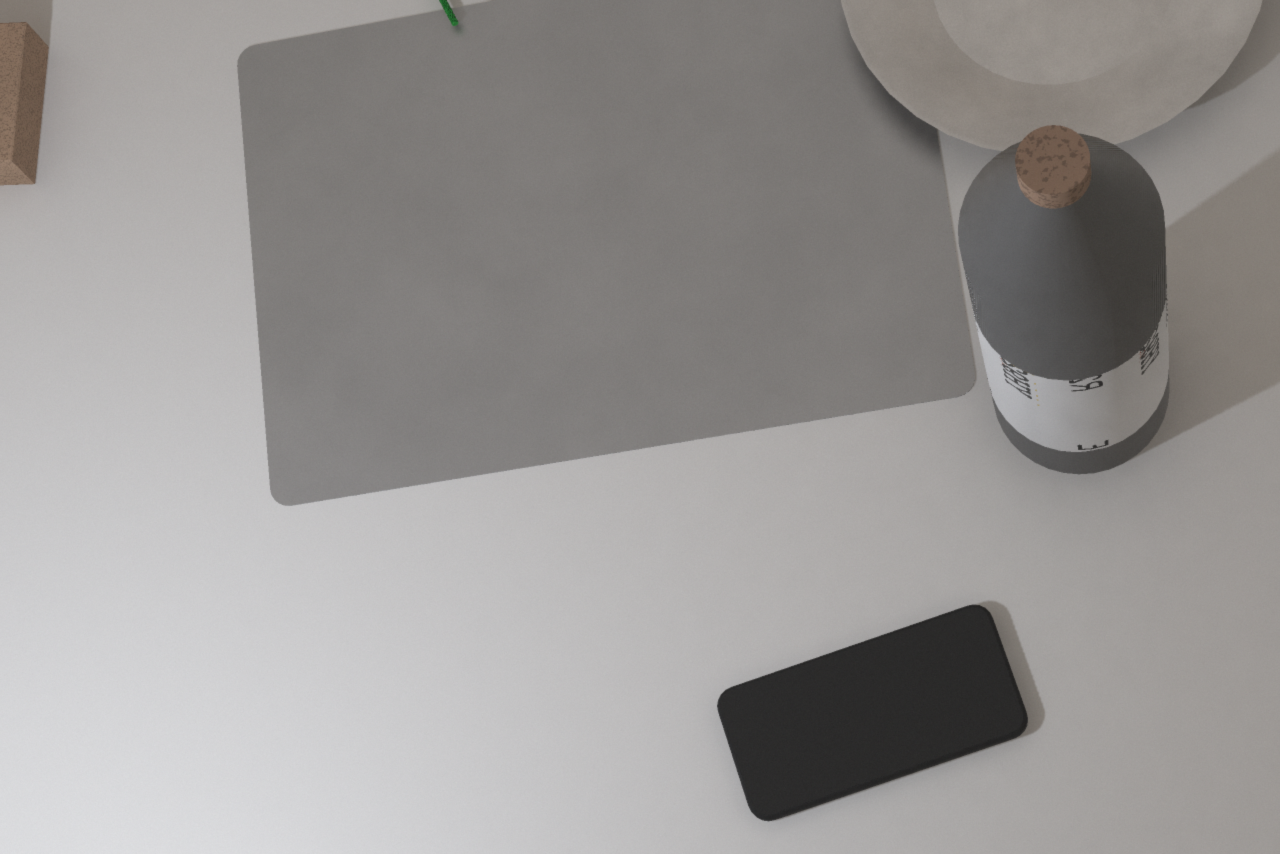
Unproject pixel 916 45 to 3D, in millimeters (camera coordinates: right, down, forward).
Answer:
(144, -199, 1539)

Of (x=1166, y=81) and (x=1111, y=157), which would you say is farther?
(x=1166, y=81)

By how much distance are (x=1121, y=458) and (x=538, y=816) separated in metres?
0.339

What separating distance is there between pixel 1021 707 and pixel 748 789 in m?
0.139

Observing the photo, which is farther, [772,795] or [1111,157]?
[772,795]

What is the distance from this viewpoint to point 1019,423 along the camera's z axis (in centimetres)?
142.3

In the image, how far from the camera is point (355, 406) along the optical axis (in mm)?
1549

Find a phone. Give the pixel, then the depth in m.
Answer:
(872, 712), 1.445 m

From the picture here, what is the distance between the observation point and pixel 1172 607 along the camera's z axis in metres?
1.442

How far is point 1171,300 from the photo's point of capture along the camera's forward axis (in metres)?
1.487

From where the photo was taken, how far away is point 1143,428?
1.436m

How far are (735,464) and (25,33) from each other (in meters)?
0.462

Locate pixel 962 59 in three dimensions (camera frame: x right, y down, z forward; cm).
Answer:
(16.8, -19.2, 153.8)

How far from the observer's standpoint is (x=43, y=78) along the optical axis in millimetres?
1635

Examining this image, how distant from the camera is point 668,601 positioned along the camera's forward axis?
1.489 m

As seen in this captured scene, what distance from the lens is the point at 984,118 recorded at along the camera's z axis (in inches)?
59.64

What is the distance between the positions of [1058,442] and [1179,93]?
0.205m

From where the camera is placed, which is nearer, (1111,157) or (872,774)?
(1111,157)
